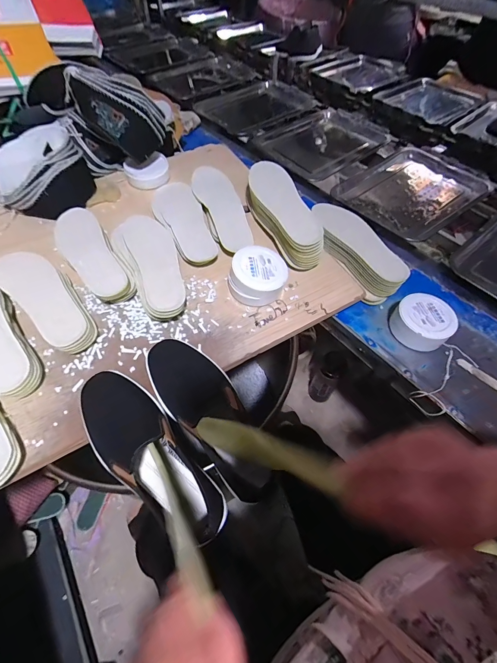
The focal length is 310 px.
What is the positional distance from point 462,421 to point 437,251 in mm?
1209

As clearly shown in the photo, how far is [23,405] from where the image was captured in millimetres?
462

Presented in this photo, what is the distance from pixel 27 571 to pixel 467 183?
4.942 ft

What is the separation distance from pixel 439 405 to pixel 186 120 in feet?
3.74

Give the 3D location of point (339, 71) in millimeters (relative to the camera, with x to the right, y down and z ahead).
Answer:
(450, -1285, 1511)

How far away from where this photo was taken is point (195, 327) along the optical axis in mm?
542

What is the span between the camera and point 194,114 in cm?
107.2

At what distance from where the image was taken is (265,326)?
550 millimetres

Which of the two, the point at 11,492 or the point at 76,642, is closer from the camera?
the point at 76,642

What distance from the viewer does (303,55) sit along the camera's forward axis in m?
1.49

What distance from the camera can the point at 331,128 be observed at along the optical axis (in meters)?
1.10

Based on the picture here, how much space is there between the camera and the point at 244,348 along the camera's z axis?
20.68 inches

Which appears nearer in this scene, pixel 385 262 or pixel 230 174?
pixel 385 262

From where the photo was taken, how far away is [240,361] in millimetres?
514

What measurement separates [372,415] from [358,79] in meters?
1.66

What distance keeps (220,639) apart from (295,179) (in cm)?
93.5

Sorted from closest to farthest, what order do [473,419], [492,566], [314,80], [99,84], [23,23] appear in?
[492,566], [473,419], [99,84], [23,23], [314,80]

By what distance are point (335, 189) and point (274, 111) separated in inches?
32.87

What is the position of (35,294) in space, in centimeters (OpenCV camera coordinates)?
(-36.5, -6.4, 52.4)

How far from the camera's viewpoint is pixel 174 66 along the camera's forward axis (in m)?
1.45

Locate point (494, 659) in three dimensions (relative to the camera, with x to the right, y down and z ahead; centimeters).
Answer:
(15.2, 20.3, 19.0)

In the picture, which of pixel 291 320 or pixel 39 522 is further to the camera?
pixel 39 522

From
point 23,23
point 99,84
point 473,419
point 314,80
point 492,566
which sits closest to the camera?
point 492,566
